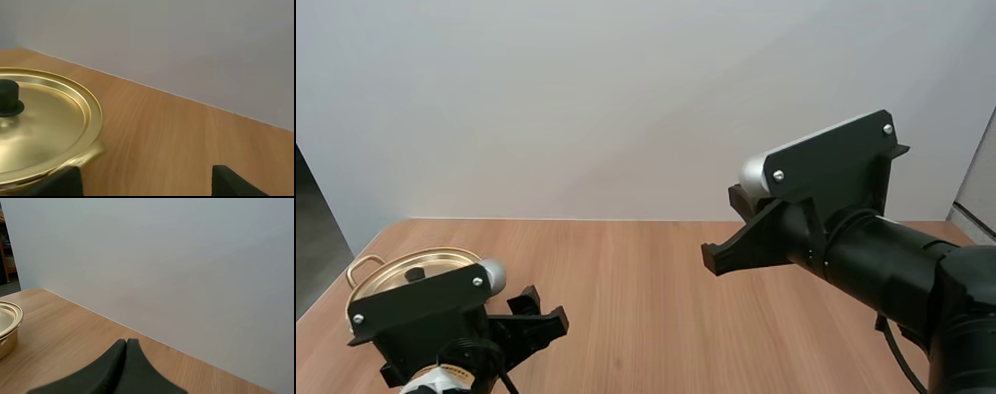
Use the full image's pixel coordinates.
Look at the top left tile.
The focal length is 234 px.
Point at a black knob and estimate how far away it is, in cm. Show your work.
Pixel: (5, 97)
Edges: (4, 79), (6, 116)
Apparent size = √((6 - 4)² + (116 - 79)²) = 37 px
True size ≈ 3.4 cm
Distance from the camera = focal length · true size / apparent size = 234 · 3.4 / 37 = 21.5 cm
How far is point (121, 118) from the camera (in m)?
0.367
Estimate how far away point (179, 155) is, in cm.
33.5
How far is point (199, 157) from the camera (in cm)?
34.4
